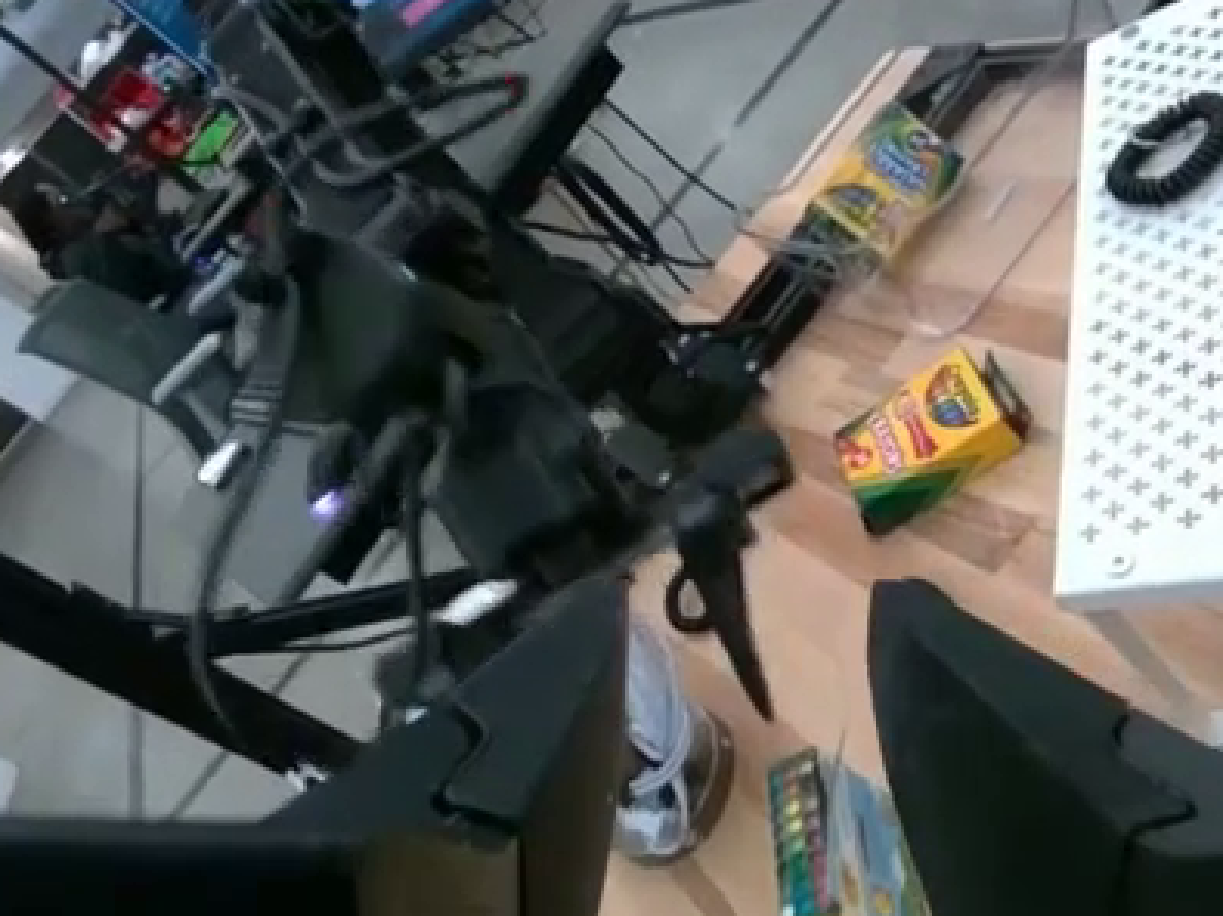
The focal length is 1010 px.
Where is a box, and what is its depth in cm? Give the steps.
Location: (945, 428)
Opposite edges: (851, 490), (1011, 383)
Size in pixels = √((1011 - 851)² + (490 - 383)²) = 192 px
Physical size ≈ 11.2 cm
Distance = focal length × physical size / size in pixels = 1010 × 11.2 / 192 = 58.9 cm
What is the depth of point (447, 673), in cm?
37.9
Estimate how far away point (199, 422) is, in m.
2.980
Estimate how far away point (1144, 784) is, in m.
0.063
